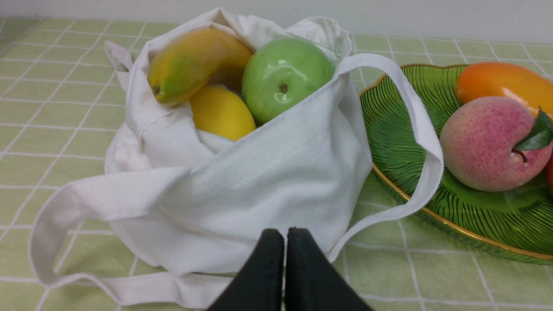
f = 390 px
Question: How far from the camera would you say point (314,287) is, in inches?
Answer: approx. 3.2 inches

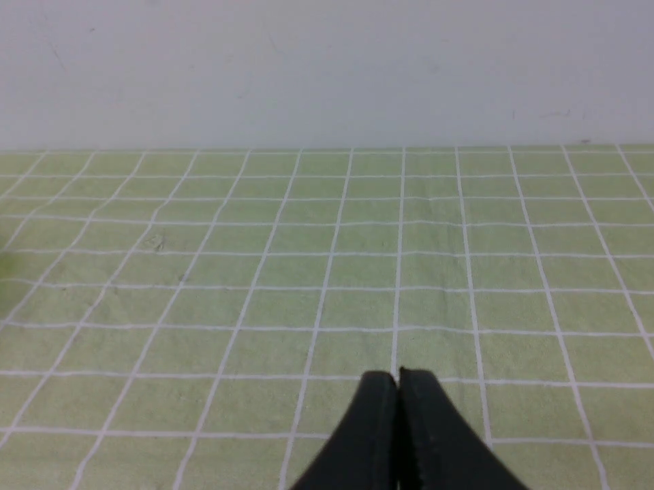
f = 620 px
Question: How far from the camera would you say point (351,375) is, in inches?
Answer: approx. 14.2 inches

